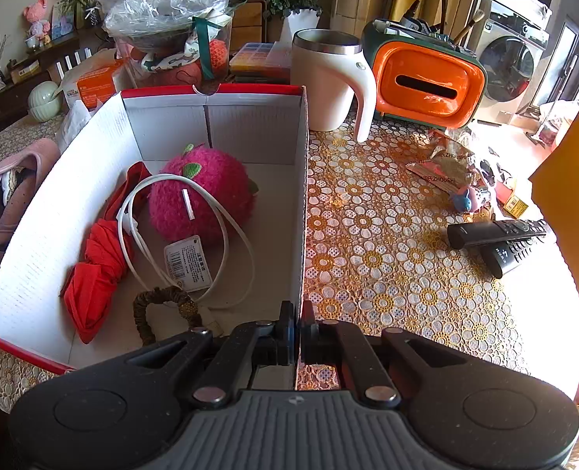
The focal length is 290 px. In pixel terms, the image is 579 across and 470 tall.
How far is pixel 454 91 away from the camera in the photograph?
0.344 metres

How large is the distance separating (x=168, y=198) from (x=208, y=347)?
0.167 m

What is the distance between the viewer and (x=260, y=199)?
0.302 m

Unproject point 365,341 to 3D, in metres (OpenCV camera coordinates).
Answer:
(0.022, 0.031, 0.081)

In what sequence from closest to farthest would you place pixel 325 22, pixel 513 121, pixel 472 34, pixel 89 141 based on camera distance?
pixel 89 141
pixel 472 34
pixel 325 22
pixel 513 121

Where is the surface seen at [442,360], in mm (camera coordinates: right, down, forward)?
(42, 34, 67)

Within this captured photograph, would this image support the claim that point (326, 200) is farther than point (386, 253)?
Yes

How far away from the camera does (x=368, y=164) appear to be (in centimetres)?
35.2

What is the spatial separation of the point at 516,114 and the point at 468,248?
80.23 inches

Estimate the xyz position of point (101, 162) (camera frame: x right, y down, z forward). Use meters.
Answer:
(-0.191, -0.074, 0.246)

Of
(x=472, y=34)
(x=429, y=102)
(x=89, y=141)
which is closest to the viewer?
(x=89, y=141)

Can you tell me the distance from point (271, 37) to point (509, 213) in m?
1.534

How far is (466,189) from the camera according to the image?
293 millimetres

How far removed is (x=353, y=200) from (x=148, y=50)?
0.398 m

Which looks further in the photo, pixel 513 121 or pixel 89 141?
pixel 513 121

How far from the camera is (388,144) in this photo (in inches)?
15.01

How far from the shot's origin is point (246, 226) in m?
0.280

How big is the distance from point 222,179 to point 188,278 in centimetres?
8.6

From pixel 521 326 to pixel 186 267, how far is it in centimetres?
34.0

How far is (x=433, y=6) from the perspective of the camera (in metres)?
0.955

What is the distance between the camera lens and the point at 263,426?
4.6cm

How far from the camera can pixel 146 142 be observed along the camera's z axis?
30.6 cm

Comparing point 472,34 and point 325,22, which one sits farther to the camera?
point 325,22
